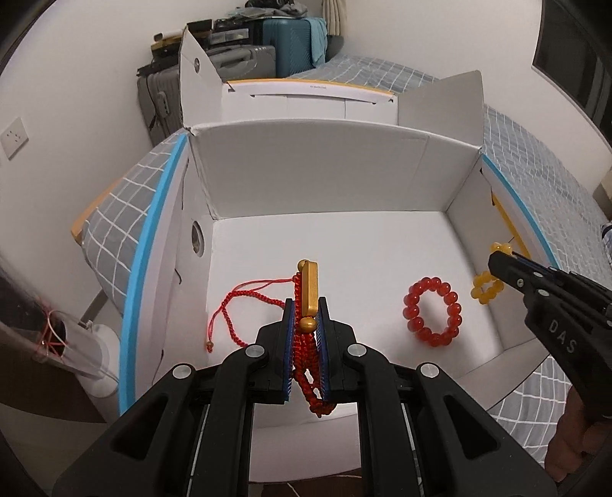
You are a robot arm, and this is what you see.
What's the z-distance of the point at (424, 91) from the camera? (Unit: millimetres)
About 300 millimetres
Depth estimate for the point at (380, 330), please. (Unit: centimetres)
About 20.7 centimetres
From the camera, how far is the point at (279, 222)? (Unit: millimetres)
About 267 millimetres
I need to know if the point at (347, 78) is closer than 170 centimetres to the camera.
Yep
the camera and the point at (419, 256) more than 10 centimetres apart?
Yep
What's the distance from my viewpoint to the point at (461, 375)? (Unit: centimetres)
About 18.1 centimetres
